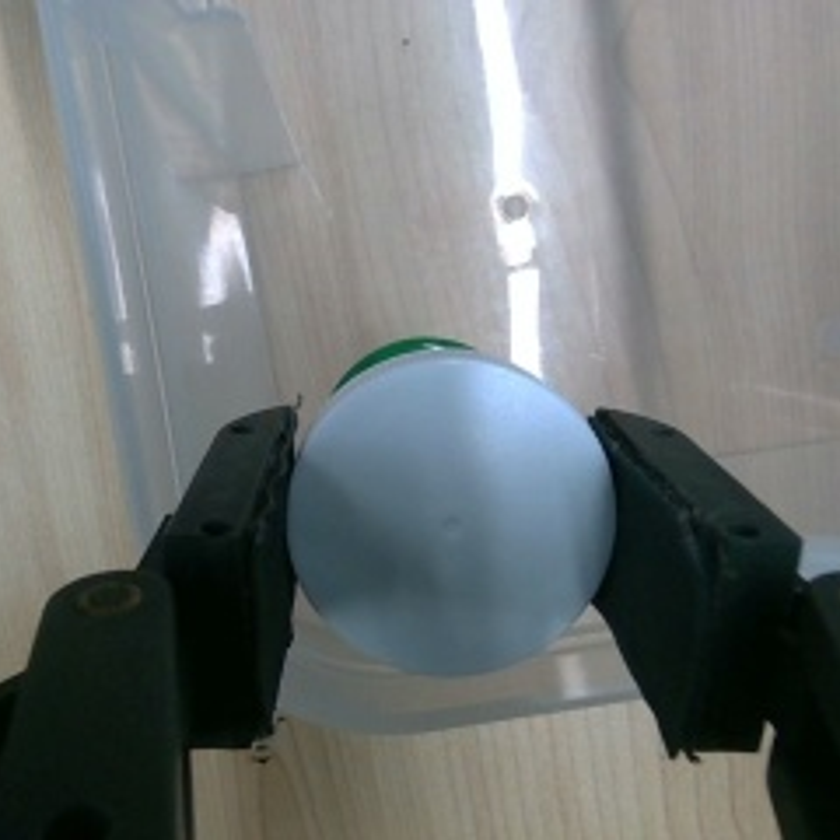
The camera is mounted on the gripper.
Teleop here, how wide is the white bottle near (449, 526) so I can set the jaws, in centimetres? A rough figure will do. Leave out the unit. 4
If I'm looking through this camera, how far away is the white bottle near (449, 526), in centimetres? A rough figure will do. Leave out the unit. 9
